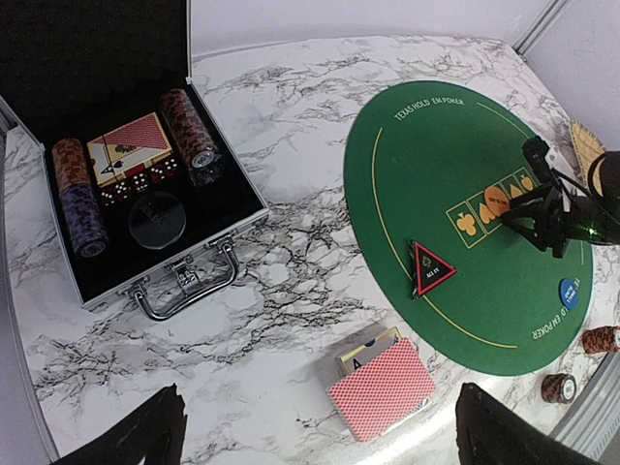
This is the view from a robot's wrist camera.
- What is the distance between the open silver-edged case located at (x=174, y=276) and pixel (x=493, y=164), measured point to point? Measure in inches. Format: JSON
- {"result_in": 18.6}
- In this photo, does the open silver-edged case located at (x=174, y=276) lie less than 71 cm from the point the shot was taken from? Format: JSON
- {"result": true}
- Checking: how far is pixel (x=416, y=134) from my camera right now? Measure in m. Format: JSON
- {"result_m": 0.436}
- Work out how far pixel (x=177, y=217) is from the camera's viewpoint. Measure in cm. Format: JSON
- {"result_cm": 31.2}
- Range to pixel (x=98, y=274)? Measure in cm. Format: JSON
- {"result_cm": 26.5}
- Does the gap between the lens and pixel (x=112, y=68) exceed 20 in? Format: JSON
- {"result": false}
